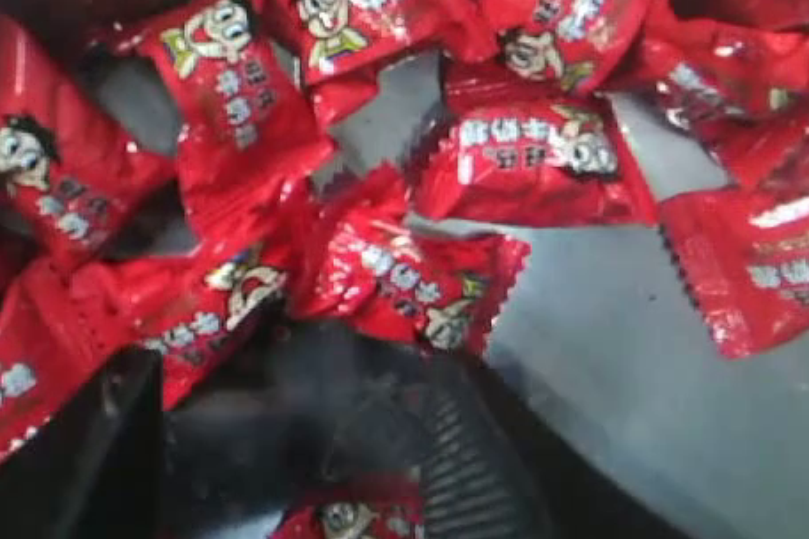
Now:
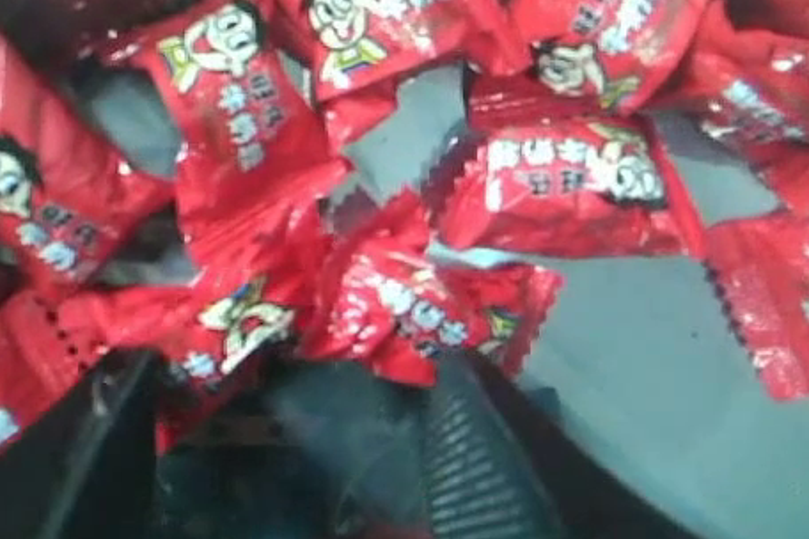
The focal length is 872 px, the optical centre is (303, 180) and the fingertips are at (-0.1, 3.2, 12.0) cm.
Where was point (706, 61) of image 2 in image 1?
[654, 47]
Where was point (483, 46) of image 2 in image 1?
[454, 35]
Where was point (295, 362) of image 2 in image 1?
[288, 320]
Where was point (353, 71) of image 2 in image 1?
[337, 58]
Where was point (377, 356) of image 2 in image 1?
[360, 315]
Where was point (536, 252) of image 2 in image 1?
[504, 222]
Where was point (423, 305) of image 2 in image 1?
[400, 268]
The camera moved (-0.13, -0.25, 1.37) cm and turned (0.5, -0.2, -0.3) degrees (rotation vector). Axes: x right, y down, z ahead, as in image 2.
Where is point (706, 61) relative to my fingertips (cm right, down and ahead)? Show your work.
In image 1: (654, 47)
Lens distortion: small
Corrected for the turn = (654, 47) rotated by (-0.5, 0.2, 0.3) degrees = (658, 56)
Shift in x = 658 - 706 = -48 px
Pixels from centre = 658 - 303 = 355 px
Depth = (focal length × move right - pixels from centre × move ahead) / shift = (872 × (-0.13) - 355 × 1.37) / (-48) = (-113.36 - 486.35) / (-48) = -599.71 / (-48) = 12.5 cm
Right of the camera = (x - centre x) × depth / focal length = (706 - 303) × 12.5 / 872 = 5.8 cm
Down from the camera = (y - centre y) × depth / focal length = (61 - 180) × 12.5 / 872 = -1.7 cm
Offset = (right, down, depth) - fingertips = (5.8, -1.7, 12.5) - (-0.1, 3.2, 12.0) = (5.9, -4.9, 0.5) cm
Between the fingers? no
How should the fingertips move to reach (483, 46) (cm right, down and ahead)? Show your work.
In image 1: (454, 35)
Lens distortion: small
Corrected for the turn = (454, 35) rotated by (-0.5, 0.2, 0.3) degrees = (458, 44)
Shift in x = 458 - 483 = -25 px
Pixels from centre = 458 - 303 = 155 px
Depth = (focal length × move right - pixels from centre × move ahead) / shift = (872 × (-0.13) - 155 × 1.37) / (-25) = (-113.36 - 212.35) / (-25) = -325.71 / (-25) = 13.0 cm
Right of the camera = (x - centre x) × depth / focal length = (483 - 303) × 13.0 / 872 = 2.7 cm
Down from the camera = (y - centre y) × depth / focal length = (46 - 180) × 13.0 / 872 = -2.0 cm
Offset = (right, down, depth) - fingertips = (2.7, -2.0, 13.0) - (-0.1, 3.2, 12.0) = (2.8, -5.2, 1.0) cm
Between the fingers? no
